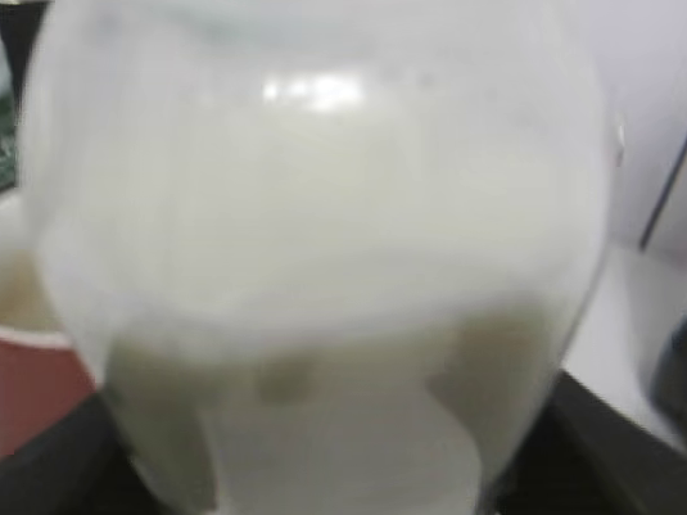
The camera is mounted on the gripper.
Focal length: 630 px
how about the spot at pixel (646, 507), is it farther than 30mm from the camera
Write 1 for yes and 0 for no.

1

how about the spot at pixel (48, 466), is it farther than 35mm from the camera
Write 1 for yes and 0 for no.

1

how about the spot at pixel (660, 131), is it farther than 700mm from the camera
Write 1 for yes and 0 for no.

0

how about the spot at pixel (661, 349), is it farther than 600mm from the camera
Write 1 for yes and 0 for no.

0

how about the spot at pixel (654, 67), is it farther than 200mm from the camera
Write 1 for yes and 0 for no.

1

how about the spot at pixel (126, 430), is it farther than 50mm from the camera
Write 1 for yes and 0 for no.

1

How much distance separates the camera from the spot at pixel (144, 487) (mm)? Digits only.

92

